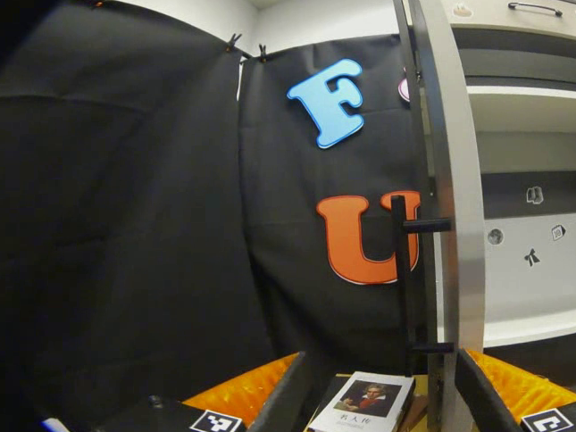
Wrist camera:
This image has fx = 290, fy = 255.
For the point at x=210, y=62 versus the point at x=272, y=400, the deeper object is the point at x=210, y=62.
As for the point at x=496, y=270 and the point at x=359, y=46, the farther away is the point at x=359, y=46.
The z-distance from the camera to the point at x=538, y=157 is 17.8in.
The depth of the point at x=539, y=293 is 17.8in.
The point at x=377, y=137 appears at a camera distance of 30.8in.
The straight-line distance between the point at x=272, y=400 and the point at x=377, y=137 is 32.1in.
